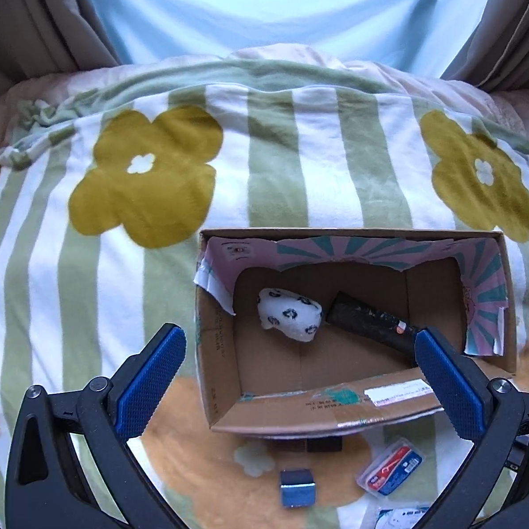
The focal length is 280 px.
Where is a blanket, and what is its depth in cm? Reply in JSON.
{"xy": [146, 267], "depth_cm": 31.5}
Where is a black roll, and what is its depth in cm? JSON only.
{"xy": [368, 324], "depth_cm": 30.2}
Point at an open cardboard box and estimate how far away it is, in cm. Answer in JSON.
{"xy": [345, 234], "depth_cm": 25.0}
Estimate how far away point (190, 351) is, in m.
0.295
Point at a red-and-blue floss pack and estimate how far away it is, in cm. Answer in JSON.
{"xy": [392, 466], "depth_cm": 24.7}
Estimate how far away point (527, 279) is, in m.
0.342
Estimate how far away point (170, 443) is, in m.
0.247
